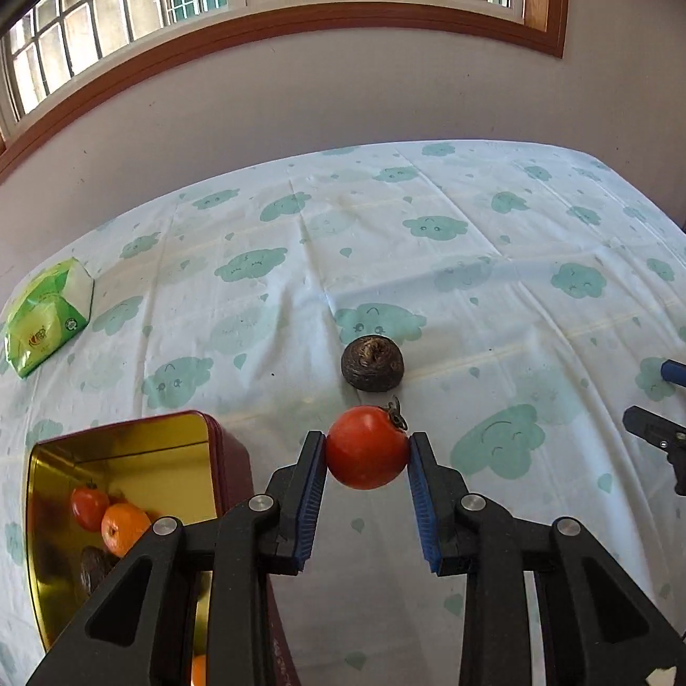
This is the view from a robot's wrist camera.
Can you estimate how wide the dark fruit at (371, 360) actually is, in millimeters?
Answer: 38
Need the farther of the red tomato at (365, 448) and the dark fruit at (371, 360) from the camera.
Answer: dark fruit
